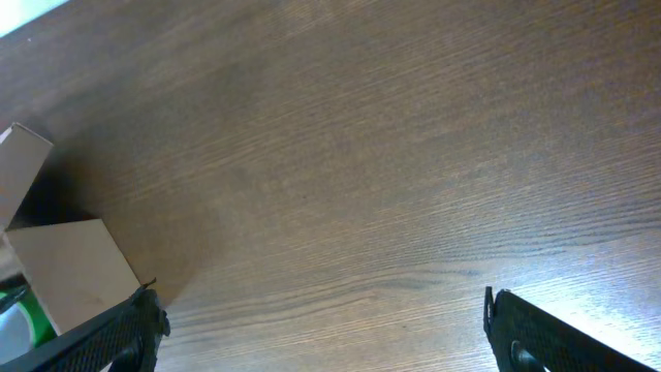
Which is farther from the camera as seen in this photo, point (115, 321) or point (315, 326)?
point (315, 326)

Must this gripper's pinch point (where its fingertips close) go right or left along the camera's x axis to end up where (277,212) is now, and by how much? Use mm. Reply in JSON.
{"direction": "left", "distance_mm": 52}

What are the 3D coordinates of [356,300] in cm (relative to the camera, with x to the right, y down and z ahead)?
(2.9, 11.6, 33.6)

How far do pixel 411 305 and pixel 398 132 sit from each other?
0.17 metres

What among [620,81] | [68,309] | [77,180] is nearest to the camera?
[620,81]

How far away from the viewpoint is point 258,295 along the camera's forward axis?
35.7cm

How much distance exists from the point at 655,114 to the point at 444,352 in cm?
27.7

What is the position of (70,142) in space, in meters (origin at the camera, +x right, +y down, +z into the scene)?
(-0.311, -0.052, 0.402)

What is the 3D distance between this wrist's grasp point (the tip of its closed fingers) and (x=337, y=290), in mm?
255

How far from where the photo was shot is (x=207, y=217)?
0.37m

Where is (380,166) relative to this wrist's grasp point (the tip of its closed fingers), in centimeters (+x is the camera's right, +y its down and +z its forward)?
(5.2, -5.2, 23.1)

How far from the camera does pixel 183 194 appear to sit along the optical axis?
1.220ft

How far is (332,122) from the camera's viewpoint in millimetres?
335

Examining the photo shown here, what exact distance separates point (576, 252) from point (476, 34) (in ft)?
0.70

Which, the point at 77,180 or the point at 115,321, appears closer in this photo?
the point at 115,321

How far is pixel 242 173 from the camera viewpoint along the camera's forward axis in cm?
35.6

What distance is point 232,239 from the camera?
361mm

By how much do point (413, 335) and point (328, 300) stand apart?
89 millimetres

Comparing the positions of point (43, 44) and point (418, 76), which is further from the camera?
point (43, 44)

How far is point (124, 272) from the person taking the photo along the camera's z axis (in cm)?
38.0

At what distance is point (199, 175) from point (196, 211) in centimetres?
4.0

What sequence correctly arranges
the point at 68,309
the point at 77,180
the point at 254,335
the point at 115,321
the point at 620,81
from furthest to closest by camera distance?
the point at 77,180, the point at 254,335, the point at 68,309, the point at 620,81, the point at 115,321

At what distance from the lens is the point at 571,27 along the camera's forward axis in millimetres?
288

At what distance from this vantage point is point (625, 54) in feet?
0.92

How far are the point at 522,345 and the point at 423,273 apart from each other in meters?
0.25

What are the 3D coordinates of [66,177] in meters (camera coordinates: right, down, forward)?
(-0.318, -0.009, 0.404)

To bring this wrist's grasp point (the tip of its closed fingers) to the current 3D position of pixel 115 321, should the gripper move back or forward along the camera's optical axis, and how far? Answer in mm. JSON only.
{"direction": "back", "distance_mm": 20}
